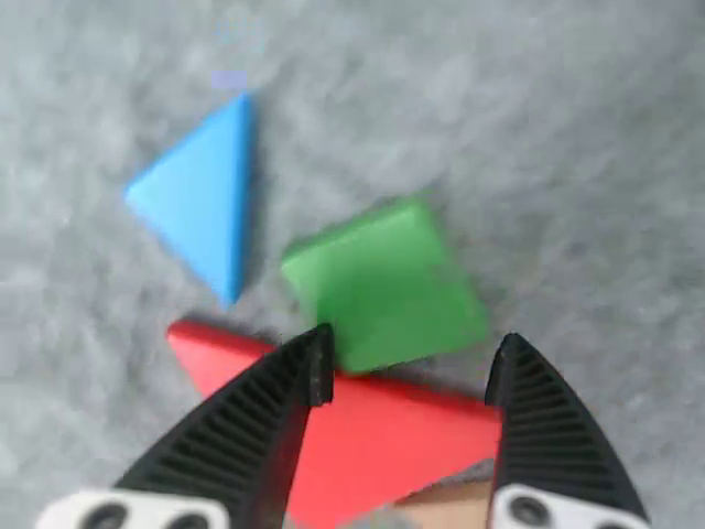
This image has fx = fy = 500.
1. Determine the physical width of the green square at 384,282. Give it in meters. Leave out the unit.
0.031
